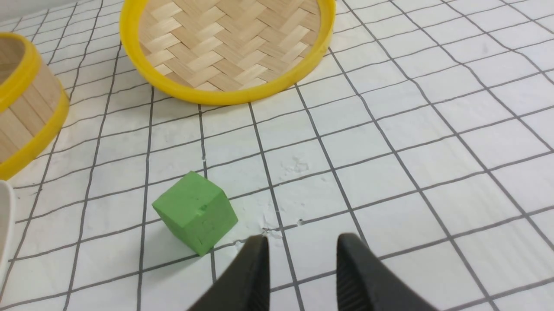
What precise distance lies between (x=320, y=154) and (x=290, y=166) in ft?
0.084

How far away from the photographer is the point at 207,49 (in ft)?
1.371

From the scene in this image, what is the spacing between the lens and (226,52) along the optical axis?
41.3cm

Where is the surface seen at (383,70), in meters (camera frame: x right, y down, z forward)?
(0.092, -0.087, 0.368)

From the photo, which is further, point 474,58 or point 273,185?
point 474,58

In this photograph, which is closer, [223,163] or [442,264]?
[442,264]

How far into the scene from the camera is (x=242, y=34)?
426 mm

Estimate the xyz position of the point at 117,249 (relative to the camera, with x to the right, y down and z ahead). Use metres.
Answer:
(-0.117, 0.061, 0.275)

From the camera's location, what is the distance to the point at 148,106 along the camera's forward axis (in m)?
0.399

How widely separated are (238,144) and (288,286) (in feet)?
0.462

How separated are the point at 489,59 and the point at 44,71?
427 mm

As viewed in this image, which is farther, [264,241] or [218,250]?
[218,250]

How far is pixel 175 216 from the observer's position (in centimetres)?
23.9

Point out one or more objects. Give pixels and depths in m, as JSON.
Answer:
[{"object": "woven lid", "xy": [224, 42], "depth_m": 0.422}, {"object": "green cube", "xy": [195, 211], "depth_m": 0.239}]

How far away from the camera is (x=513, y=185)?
25.2 cm

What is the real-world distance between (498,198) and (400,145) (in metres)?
0.076

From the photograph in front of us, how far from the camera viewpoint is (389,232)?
24.5 centimetres

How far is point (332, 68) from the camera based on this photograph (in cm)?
38.6
